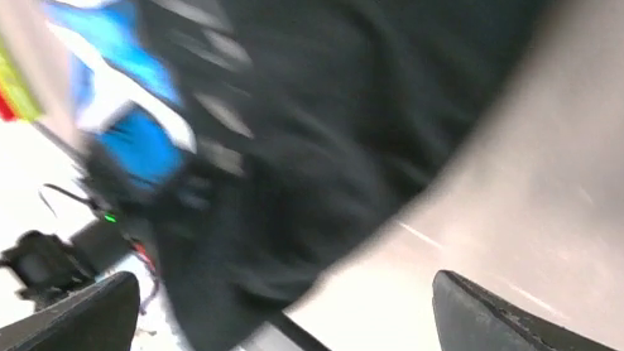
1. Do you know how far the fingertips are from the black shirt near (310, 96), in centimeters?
6.5 centimeters
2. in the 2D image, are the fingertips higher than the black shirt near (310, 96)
no
